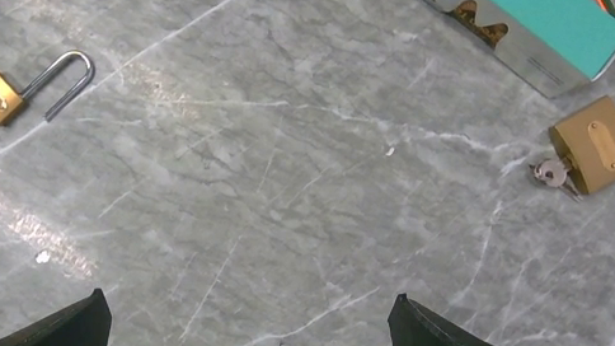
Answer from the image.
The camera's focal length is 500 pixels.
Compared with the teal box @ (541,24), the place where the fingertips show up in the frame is lower.
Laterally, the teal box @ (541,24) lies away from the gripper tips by 7.1 inches to the right.
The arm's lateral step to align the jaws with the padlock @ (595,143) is 9.4 inches to the right.
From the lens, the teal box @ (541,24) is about 12.4 inches away.
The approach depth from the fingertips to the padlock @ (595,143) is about 8.0 inches.
